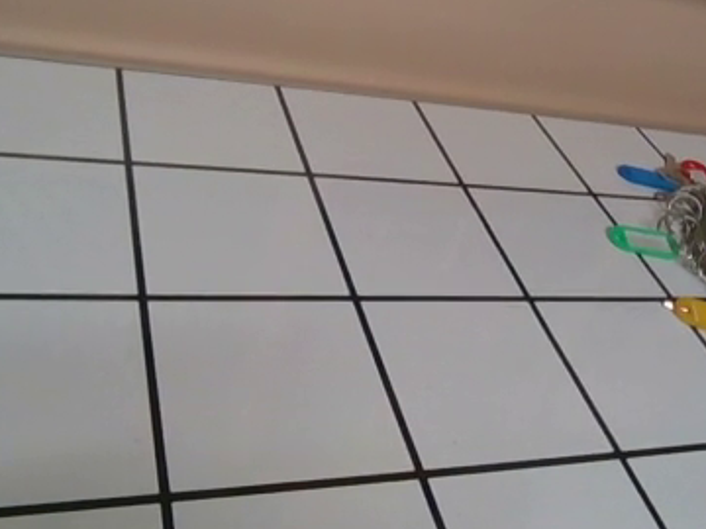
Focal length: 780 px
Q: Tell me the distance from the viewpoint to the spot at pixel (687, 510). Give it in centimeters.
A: 32.8 centimeters
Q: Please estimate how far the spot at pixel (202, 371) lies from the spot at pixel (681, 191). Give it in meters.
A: 0.385 meters
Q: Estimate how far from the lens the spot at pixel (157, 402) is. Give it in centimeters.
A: 30.0 centimeters
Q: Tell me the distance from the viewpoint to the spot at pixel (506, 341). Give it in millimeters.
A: 380 millimeters
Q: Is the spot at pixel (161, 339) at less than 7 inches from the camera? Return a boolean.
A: false
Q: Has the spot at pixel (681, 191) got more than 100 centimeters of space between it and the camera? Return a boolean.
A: false
